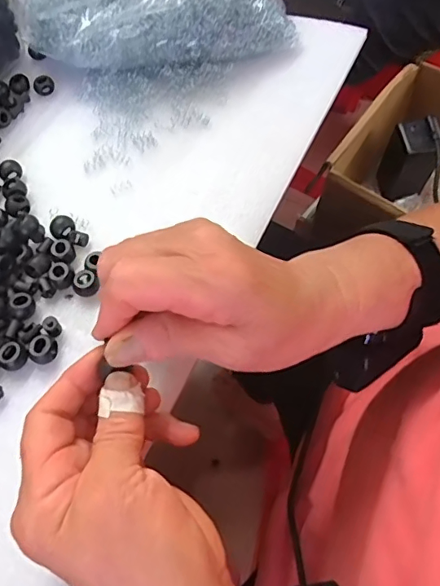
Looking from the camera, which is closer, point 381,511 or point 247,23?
point 381,511

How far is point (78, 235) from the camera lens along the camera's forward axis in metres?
0.34

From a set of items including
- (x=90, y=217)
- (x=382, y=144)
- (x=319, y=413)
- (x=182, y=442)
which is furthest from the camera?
(x=382, y=144)

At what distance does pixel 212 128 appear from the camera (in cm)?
38.8

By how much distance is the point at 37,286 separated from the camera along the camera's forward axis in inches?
12.78

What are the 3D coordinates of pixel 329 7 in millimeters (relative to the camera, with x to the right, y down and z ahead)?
(154, -401, 671)

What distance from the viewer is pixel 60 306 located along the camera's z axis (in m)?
0.32

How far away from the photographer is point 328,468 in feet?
1.37

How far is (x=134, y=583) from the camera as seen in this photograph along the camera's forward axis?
0.666 feet

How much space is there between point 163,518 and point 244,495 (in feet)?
2.99

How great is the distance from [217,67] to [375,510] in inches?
13.50

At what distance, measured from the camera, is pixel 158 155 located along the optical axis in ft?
1.23

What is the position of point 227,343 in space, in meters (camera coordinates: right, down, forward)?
(0.003, 0.022, 0.228)

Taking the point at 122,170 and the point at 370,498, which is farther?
the point at 122,170

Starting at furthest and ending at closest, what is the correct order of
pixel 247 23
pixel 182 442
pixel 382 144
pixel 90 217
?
pixel 382 144
pixel 247 23
pixel 90 217
pixel 182 442

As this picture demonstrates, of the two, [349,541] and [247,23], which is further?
[247,23]

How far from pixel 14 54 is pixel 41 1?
0.212 feet

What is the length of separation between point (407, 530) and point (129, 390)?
0.545 feet

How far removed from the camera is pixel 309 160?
114.6 cm

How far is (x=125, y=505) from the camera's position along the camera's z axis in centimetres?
20.8

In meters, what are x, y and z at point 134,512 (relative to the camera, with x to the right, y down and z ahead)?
(-0.035, 0.088, 0.208)

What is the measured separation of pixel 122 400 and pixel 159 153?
207mm

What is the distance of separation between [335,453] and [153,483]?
23.7 centimetres
